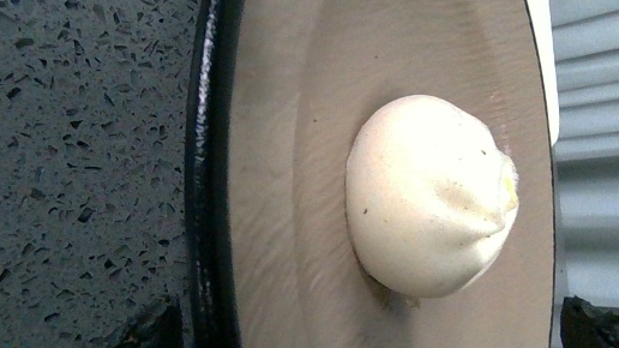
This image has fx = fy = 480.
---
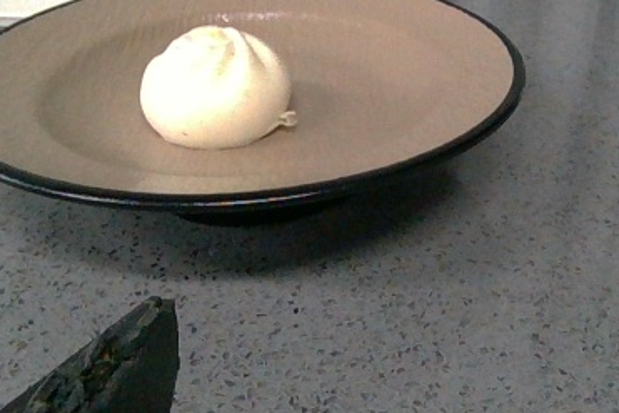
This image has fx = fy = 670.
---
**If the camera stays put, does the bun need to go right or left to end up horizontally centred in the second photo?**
right

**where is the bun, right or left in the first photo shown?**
right

